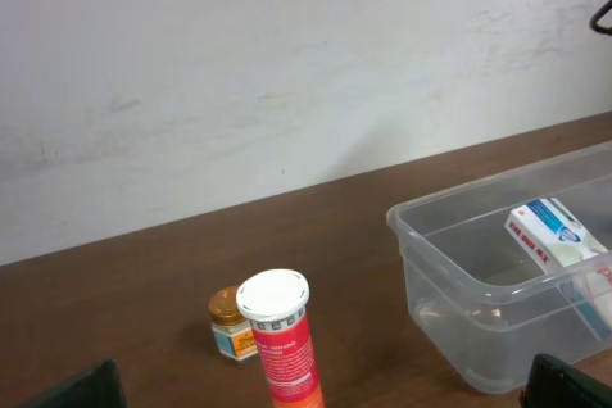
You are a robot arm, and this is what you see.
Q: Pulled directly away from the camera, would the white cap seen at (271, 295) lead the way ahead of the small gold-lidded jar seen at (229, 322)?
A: no
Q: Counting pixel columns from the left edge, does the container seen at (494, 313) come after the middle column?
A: yes
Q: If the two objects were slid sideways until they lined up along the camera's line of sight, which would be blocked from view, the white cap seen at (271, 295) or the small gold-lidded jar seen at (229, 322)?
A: the small gold-lidded jar
